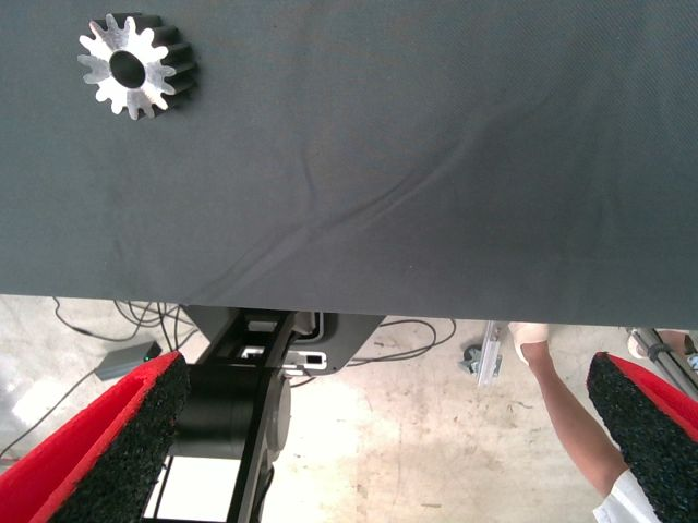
Based on this photo, what's the distance between the point at (209, 479) and the point at (449, 218)? Use cm.
=> 46.0 centimeters
What's the spatial distance between the point at (219, 36) and the point at (31, 195)? Use cm.
=> 14.7 centimeters
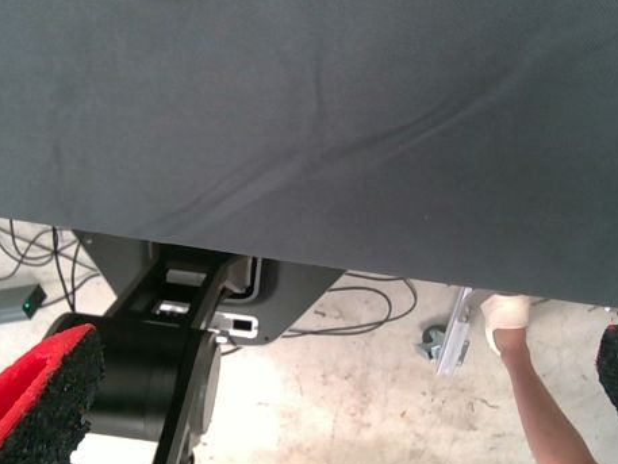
Based on this photo, what's the distance between the point at (329, 104) and the point at (203, 39)? Use cm.
=> 5.9 centimeters
What's the spatial distance between the point at (553, 95) and the point at (400, 388)? Use cm.
=> 167.9 centimeters
